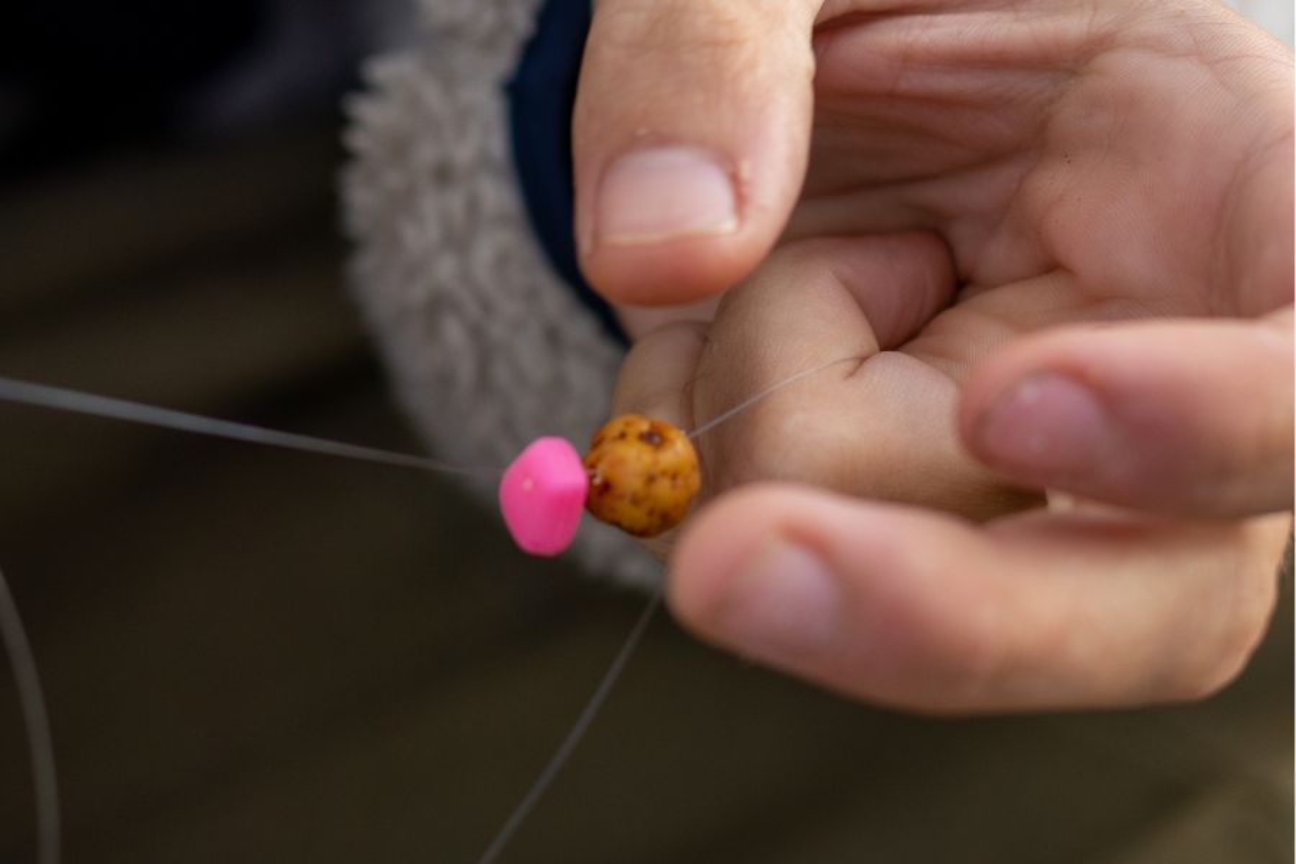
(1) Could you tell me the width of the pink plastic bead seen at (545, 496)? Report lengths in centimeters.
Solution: Approx. 0.7 cm
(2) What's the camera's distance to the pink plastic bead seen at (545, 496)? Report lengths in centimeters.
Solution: Approx. 16.9 cm
